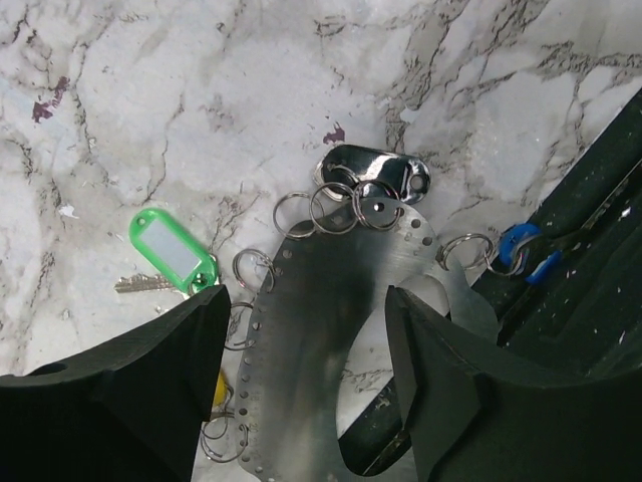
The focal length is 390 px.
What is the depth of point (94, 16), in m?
0.17
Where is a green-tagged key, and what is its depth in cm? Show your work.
Position in the image: (167, 251)
Edges: (156, 269), (190, 235)
Apparent span = √((190 − 156)² + (269 − 235)²) = 48 px
Real span ≈ 2.4 cm
Depth = focal length × real span / apparent span = 390 × 2.4 / 48 = 19.5 cm
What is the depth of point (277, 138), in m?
0.18
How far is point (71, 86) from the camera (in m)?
0.18
